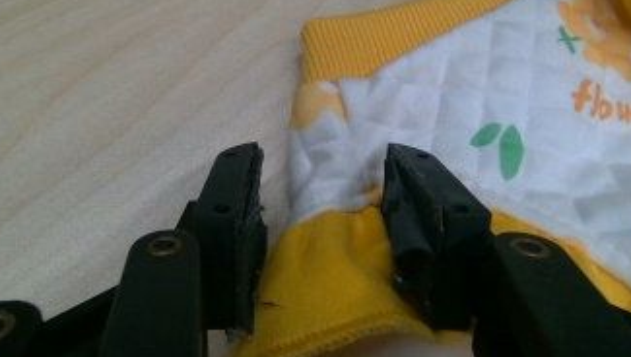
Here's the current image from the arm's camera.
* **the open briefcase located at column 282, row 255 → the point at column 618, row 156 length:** No open briefcase visible.
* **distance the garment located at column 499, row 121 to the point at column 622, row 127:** 35 mm.
